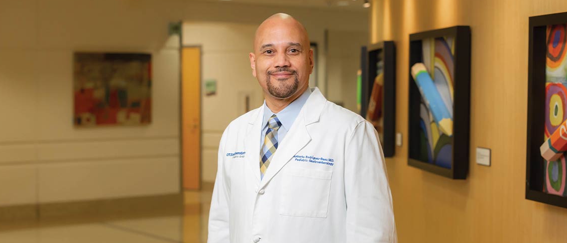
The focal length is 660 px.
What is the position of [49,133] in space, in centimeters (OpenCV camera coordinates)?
(-311, 16, 879)

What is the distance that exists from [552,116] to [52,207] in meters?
7.20

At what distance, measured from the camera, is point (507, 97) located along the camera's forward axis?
12.4ft

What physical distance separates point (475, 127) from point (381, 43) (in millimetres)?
1856

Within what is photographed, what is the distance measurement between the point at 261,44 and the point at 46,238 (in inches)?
238

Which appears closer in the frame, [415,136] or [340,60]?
[415,136]

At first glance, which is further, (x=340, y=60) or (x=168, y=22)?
(x=340, y=60)

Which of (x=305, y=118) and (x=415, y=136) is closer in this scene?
(x=305, y=118)

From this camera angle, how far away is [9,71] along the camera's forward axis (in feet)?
27.9

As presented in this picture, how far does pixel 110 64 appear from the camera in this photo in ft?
29.7

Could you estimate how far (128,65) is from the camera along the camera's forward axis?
918 cm

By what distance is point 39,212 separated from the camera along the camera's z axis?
8774mm

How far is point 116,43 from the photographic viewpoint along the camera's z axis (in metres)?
9.09

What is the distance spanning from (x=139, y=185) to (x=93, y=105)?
4.30ft

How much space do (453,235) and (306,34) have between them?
2752 millimetres

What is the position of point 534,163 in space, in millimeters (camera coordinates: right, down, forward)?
(1284, 215, 3398)

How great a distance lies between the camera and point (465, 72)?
422 centimetres

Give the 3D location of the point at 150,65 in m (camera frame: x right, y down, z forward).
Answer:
(-1.87, -0.79, 9.34)

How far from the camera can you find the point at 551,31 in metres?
3.28

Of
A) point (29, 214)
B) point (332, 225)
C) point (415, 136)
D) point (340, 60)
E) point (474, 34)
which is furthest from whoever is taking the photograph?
point (340, 60)

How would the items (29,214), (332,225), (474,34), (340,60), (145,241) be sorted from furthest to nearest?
(340,60) > (29,214) > (145,241) > (474,34) > (332,225)

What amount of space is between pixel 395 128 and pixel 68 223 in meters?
4.63

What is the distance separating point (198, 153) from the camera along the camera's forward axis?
11146 millimetres
